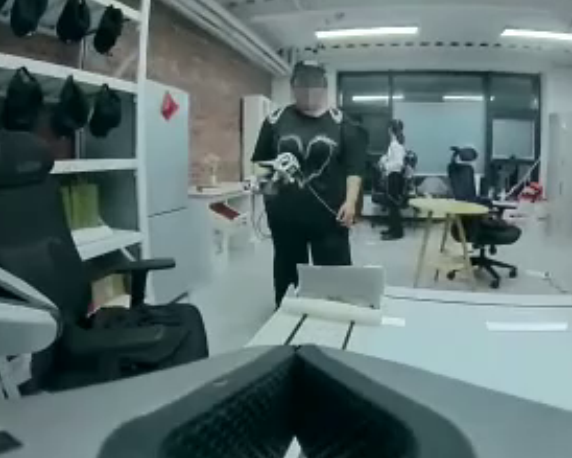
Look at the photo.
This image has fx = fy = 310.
Q1. camera-to-spot at (566, 11) minus camera-to-spot at (42, 32)? In feet, please. Round it.
A1. 2 ft

Q2. The spot at (525, 197) or the spot at (163, 11): which one is nearer the camera?
[1] the spot at (525, 197) [2] the spot at (163, 11)
A2. 2

Q3. How much more distant than the spot at (291, 126) is the spot at (550, 277)?
[1] 3 ft [2] 5 ft [3] 8 ft
A3. 1

Q4. is the camera less than 6.1 ft away from the spot at (474, 107)
[1] No [2] Yes
A4. 1

